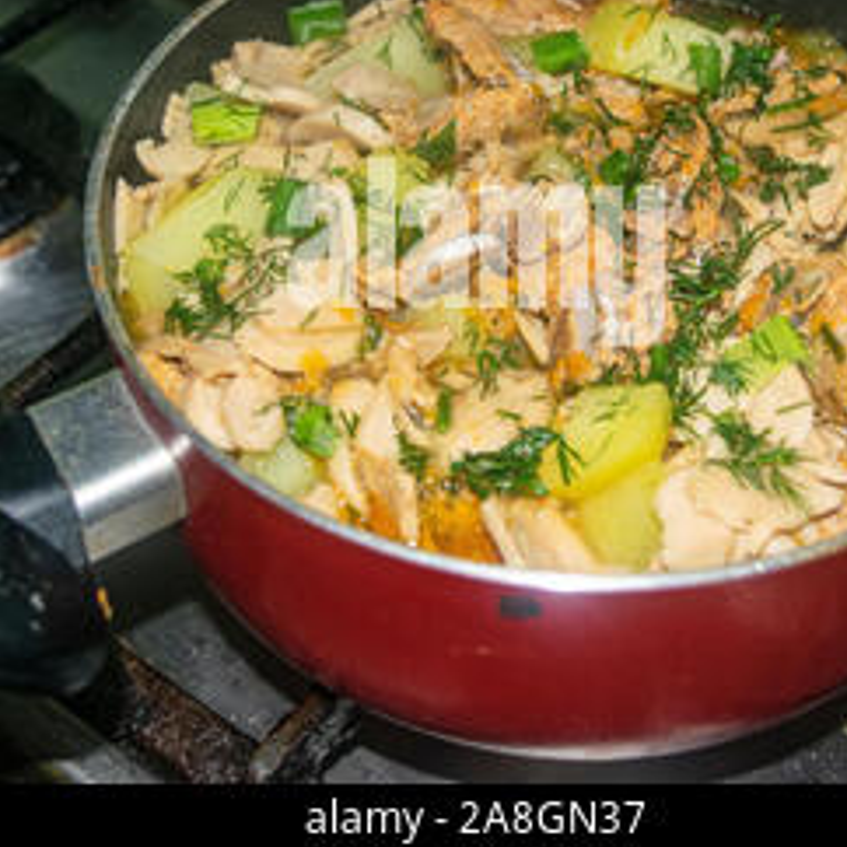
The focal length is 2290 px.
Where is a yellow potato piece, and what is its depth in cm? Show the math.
Position in the image: (190, 236)
Edge pixels: (127, 295), (264, 173)
Size in the image = √((264 − 127)² + (295 − 173)²) = 183 px
Physical size ≈ 4.7 cm
Depth = focal length × physical size / size in the image = 2290 × 4.7 / 183 = 58.8 cm
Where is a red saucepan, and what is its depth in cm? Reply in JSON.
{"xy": [453, 603], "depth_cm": 49.0}
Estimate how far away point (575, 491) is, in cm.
54.0
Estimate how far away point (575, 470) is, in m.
0.539
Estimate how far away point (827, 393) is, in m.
0.566
